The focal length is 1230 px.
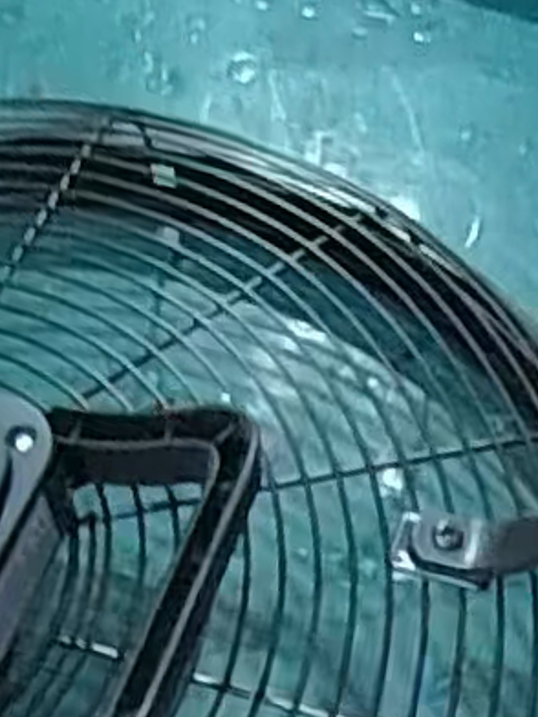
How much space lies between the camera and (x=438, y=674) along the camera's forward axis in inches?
13.89

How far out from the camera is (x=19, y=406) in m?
0.297

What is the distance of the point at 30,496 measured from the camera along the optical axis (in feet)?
0.949

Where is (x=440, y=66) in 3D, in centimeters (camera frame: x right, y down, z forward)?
(7.2, -12.1, 53.8)

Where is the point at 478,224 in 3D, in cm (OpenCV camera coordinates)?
(7.9, -5.0, 47.5)

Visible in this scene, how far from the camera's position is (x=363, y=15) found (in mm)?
567

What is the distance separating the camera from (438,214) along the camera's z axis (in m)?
0.478

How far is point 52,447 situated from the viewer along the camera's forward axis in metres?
0.295

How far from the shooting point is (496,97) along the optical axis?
0.521 m

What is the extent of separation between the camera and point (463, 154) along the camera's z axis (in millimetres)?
496

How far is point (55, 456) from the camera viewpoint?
11.59 inches

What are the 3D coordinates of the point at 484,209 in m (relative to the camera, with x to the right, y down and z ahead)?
(0.082, -0.055, 0.478)
